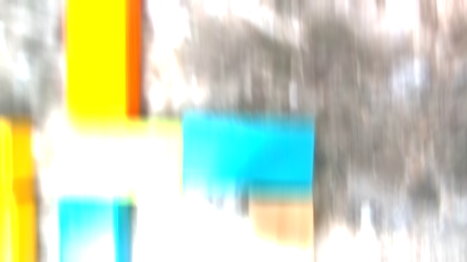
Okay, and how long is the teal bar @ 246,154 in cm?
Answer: 6.0
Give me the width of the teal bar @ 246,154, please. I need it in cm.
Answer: 2.9
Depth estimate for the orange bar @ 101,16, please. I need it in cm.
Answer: 13.2
